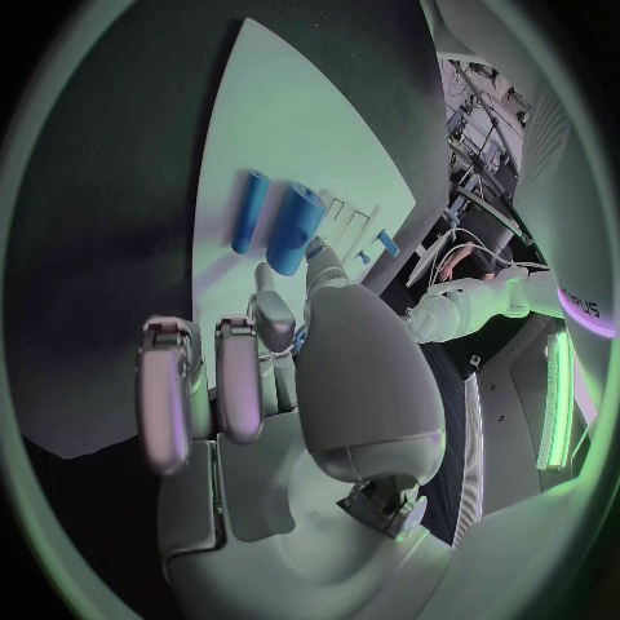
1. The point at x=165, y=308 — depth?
12.4 centimetres
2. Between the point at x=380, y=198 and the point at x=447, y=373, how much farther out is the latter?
170.9 centimetres
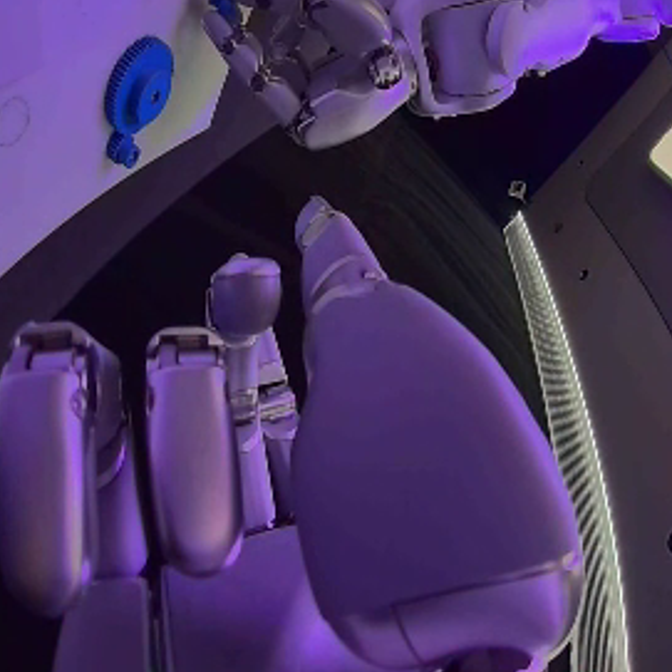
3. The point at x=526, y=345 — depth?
205.0 centimetres
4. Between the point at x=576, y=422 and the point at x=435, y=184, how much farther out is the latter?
56.6 centimetres
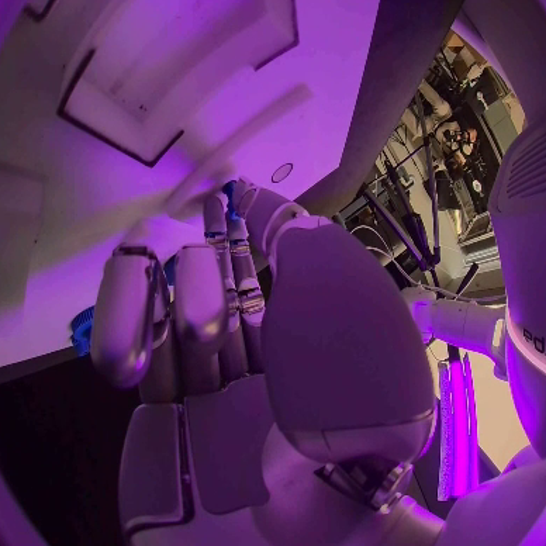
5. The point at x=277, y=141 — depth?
11.8 centimetres
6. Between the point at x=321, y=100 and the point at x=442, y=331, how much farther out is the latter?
24.5 centimetres
